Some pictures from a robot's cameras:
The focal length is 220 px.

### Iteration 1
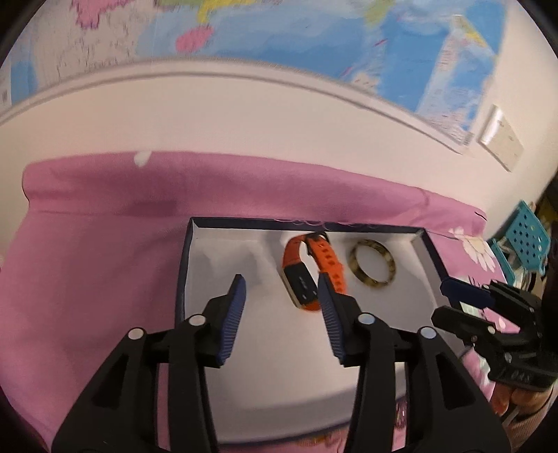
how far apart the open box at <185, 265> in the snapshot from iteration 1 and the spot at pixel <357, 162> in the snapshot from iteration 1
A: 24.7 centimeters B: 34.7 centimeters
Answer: A: 24.7 centimeters
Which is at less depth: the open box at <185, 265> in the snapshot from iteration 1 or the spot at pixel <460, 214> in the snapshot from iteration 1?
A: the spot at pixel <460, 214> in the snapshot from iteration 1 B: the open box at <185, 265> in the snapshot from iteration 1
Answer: B: the open box at <185, 265> in the snapshot from iteration 1

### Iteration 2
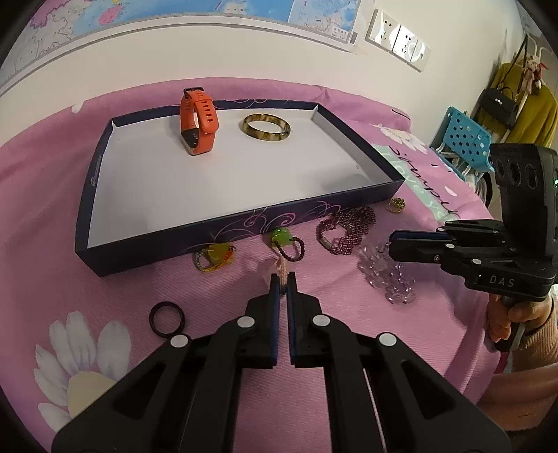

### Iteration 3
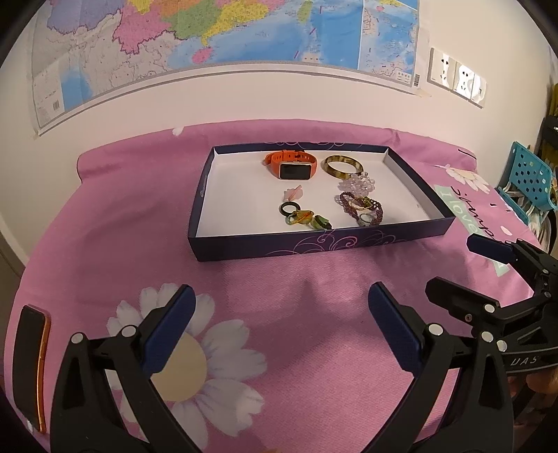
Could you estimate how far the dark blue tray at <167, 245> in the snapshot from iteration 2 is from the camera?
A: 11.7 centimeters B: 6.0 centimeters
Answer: A: 11.7 centimeters
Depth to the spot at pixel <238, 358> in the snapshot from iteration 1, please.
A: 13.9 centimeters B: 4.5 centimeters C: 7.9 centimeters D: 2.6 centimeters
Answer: A: 13.9 centimeters
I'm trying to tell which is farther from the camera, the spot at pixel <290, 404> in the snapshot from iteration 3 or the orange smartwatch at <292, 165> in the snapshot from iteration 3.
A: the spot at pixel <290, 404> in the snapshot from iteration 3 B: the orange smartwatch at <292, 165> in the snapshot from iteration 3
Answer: B: the orange smartwatch at <292, 165> in the snapshot from iteration 3
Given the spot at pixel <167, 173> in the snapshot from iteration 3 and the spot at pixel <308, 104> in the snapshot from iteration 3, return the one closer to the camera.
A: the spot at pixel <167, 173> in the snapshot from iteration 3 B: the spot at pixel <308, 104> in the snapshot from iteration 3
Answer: A: the spot at pixel <167, 173> in the snapshot from iteration 3
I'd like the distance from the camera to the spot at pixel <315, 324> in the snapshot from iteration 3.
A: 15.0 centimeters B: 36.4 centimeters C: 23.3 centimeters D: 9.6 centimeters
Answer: A: 15.0 centimeters
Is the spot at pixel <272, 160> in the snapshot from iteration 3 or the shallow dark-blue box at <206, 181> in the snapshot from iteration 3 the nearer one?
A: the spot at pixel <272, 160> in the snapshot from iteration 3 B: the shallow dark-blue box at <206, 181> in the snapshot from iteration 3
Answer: B: the shallow dark-blue box at <206, 181> in the snapshot from iteration 3
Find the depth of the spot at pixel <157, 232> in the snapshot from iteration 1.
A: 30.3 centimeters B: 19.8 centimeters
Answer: B: 19.8 centimeters
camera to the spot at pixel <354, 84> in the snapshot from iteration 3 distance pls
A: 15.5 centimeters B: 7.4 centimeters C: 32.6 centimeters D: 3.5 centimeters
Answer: C: 32.6 centimeters
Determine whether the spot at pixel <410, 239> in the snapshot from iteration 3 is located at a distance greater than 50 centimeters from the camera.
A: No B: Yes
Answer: A: No
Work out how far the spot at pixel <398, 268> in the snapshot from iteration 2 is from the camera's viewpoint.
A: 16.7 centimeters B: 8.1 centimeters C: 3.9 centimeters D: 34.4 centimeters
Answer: A: 16.7 centimeters
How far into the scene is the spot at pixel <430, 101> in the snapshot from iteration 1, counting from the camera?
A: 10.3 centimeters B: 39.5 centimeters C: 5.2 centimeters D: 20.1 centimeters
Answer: D: 20.1 centimeters
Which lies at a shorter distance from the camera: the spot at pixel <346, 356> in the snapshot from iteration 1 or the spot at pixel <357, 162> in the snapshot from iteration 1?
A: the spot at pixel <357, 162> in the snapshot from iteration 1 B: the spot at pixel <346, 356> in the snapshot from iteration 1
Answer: B: the spot at pixel <346, 356> in the snapshot from iteration 1
